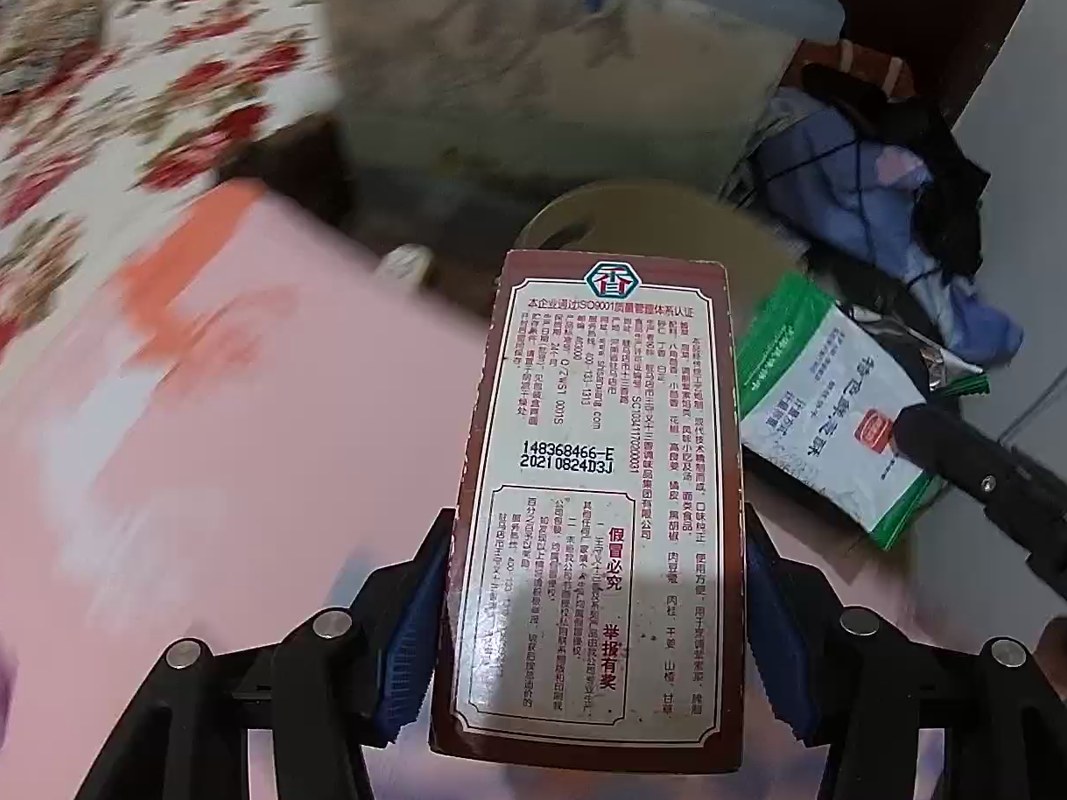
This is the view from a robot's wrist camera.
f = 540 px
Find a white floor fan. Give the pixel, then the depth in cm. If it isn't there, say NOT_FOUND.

NOT_FOUND

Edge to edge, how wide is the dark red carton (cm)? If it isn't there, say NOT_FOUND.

My estimate is 5.6 cm.

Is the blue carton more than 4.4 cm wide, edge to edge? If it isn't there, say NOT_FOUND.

NOT_FOUND

